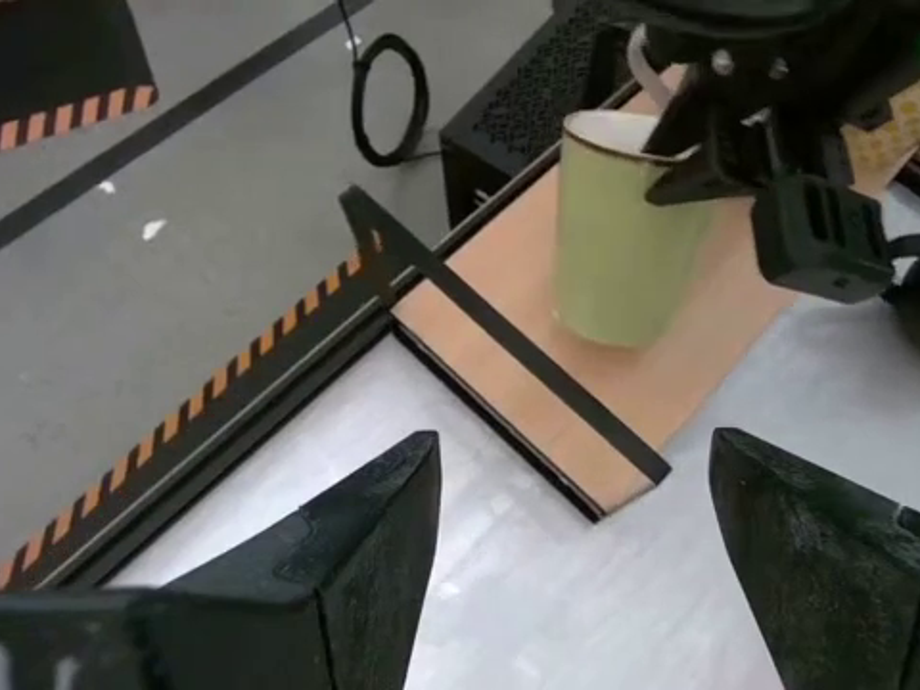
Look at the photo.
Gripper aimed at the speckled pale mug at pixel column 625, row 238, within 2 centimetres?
no
